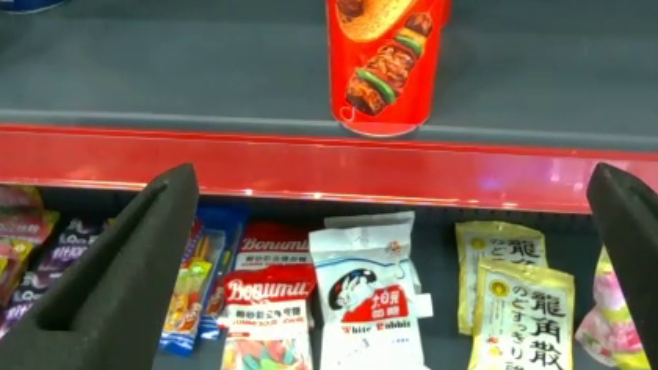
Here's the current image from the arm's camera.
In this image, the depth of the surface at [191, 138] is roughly 13 in.
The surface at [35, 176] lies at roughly 14 in from the camera.
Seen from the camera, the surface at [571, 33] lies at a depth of 16 in.
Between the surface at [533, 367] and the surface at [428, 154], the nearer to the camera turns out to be the surface at [428, 154].
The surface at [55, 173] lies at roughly 14 in from the camera.
